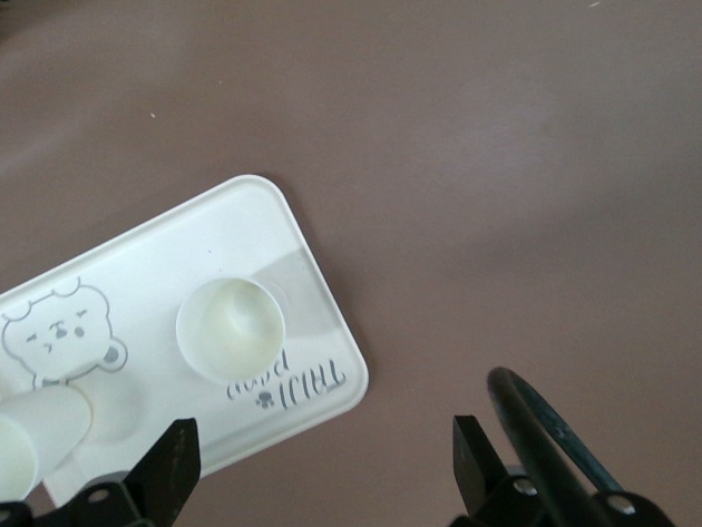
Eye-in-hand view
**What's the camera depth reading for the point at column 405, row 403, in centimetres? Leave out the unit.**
38.4

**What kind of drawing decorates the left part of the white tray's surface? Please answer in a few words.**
A line-drawn cartoon bear

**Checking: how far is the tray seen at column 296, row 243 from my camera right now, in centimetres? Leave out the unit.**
37.3

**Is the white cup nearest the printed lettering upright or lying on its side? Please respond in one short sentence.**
The cup nearest the printed lettering is standing upright.

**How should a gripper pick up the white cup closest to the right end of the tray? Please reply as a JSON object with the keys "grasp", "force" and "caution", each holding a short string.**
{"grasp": "Pinch the cup by its rim or opposite sides of its wall", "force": "Gentle, to avoid deforming or damaging the wall", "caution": "Lift straight up and avoid knocking the neighbouring cup"}

